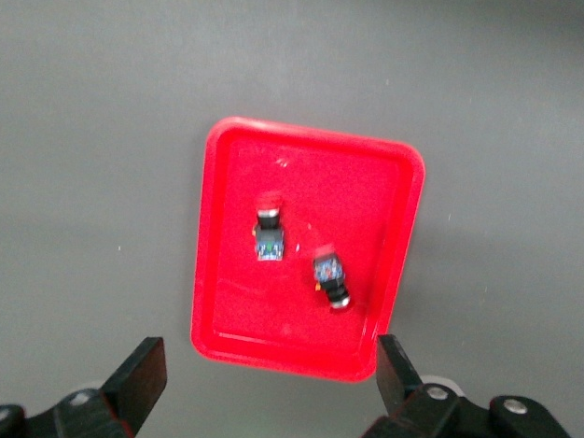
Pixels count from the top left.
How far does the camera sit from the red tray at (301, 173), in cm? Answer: around 46.5cm
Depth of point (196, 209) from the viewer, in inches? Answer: around 19.1in
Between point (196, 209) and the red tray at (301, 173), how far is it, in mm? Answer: around 149mm
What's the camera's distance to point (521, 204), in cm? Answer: around 45.8cm
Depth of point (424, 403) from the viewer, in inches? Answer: around 3.9in
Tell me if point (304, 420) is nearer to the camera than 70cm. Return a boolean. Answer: true
